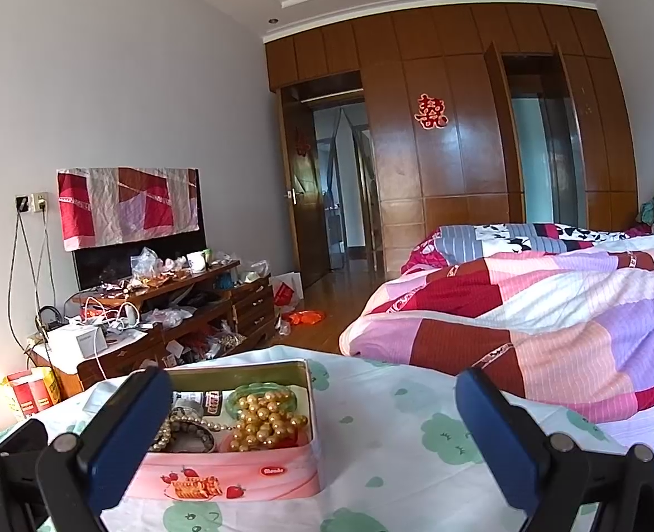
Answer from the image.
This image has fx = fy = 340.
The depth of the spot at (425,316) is 2 ft.
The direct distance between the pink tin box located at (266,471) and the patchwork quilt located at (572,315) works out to 2 ft.
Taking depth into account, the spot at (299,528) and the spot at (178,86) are 8 ft apart.
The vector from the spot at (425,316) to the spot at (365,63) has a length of 10 ft.
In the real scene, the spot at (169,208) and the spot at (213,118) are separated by 3 ft, point to point.
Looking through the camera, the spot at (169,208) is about 6 ft away.
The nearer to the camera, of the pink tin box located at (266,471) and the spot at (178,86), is the pink tin box located at (266,471).
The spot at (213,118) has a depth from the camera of 8 ft.
